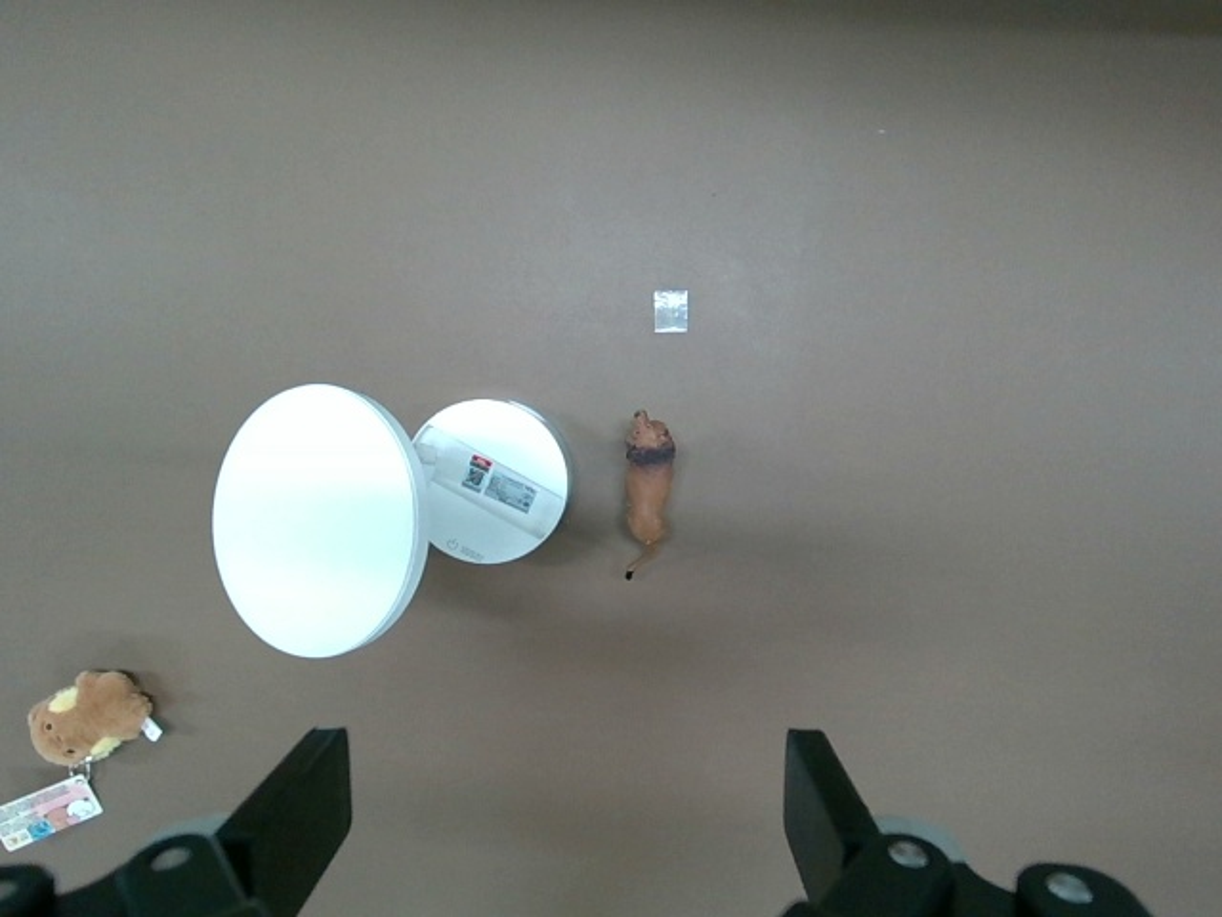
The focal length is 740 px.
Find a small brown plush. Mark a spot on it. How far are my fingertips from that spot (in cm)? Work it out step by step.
Where the fingertips would meet: at (570, 746), depth ≈ 16.4 cm
Small brown plush: at (96, 715), depth ≈ 55.9 cm
Ahead = object depth − fingertip depth = 55.9 − 16.4 = 39.5 cm
Right of the fingertips ≈ -38.6 cm
Down from the fingertips ≈ 12.7 cm
Total distance = √(ahead² + right² + down²) = √(39.5² + (-38.6)² + 12.7²) = 56.7 cm
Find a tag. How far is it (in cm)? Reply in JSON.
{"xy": [44, 812], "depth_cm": 59.6}
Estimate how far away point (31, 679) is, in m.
0.59
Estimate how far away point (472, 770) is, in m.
0.59
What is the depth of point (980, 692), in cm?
56.5
